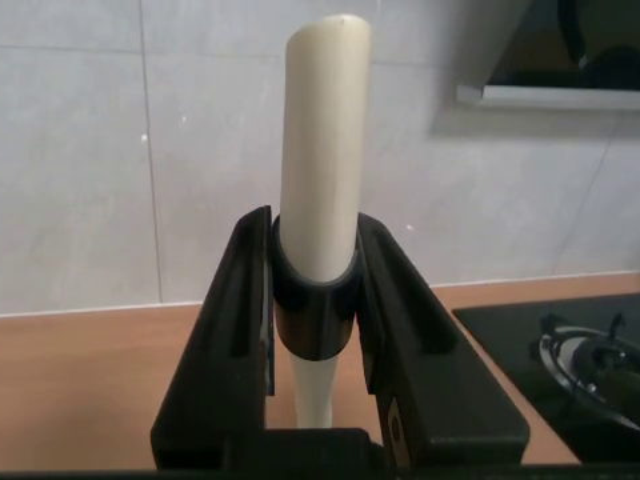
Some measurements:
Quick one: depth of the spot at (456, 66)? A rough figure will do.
671 millimetres
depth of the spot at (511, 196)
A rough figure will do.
834 millimetres
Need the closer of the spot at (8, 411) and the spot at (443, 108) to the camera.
The spot at (8, 411)
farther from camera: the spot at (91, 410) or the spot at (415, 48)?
The spot at (415, 48)
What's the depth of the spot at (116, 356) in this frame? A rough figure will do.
580 millimetres
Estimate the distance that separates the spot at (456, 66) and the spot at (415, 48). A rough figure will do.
75 millimetres
